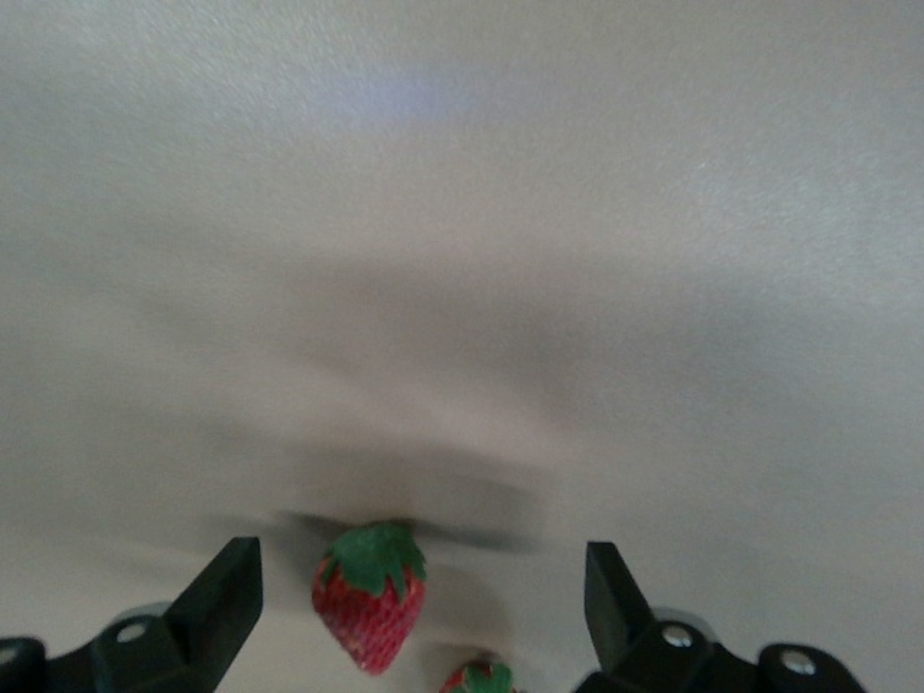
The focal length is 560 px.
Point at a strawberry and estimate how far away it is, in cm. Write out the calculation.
Location: (367, 591)
Edges: (319, 566), (418, 616)
Size in pixels = √((418 - 319)² + (616 - 566)²) = 111 px
Physical size ≈ 3.0 cm
Depth = focal length · physical size / size in pixels = 560 · 3.0 / 111 = 15.1 cm
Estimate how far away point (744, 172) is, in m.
0.14
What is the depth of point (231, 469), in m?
0.15
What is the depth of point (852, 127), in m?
0.13
